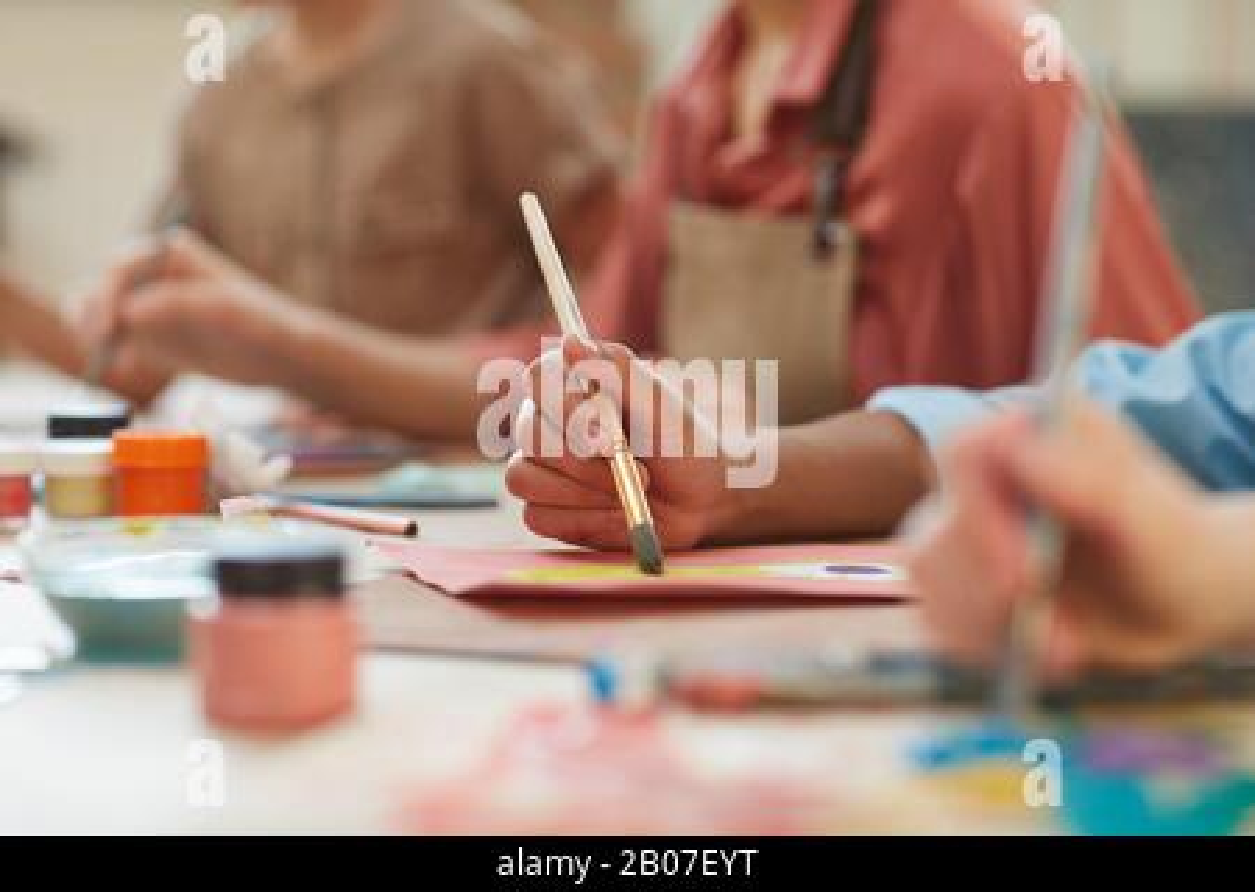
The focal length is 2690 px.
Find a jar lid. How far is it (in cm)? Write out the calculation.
Pixel: (280, 570)
Edges: (216, 570), (341, 570)
Span in pixels = 341 - 216 = 125 px
Real span ≈ 3.6 cm
Distance from the camera = focal length * real span / span in pixels = 2690 * 3.6 / 125 = 77.5 cm
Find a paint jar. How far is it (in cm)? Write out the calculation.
Pixel: (277, 639)
Edges: (269, 731), (285, 542)
Span in pixels = sqrt((285 - 269)^2 + (731 - 542)^2) = 190 px
Real span ≈ 5.5 cm
Distance from the camera = focal length * real span / span in pixels = 2690 * 5.5 / 190 = 77.9 cm
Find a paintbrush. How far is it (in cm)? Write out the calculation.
Pixel: (1058, 386)
Edges: (1019, 714), (1097, 73)
Span in pixels = sqrt((1097 - 1019)^2 + (714 - 73)^2) = 646 px
Real span ≈ 16.3 cm
Distance from the camera = focal length * real span / span in pixels = 2690 * 16.3 / 646 = 67.9 cm
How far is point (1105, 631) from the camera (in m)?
0.69
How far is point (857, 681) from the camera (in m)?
0.72
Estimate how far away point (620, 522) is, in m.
1.10
